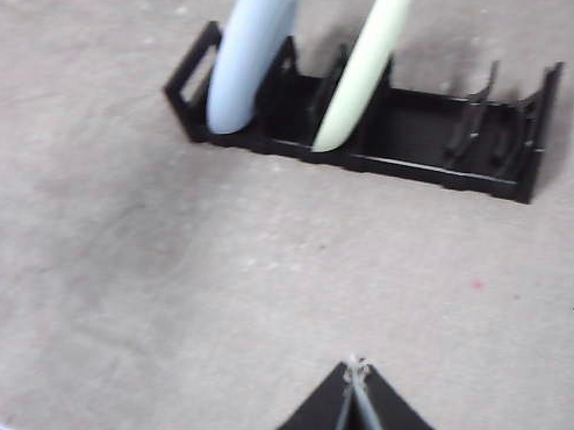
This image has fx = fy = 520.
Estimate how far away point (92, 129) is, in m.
0.653
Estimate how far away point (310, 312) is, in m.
0.501
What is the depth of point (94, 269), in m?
0.550
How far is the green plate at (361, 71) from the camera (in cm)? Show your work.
Physical span ≈ 3.2 cm
Edge pixels: (347, 66), (380, 81)
Span in the image = √((380 − 347)² + (81 − 66)²) = 36 px
Depth = focal length × physical span ÷ span in the image = 520 × 3.2 ÷ 36 = 46.2 cm
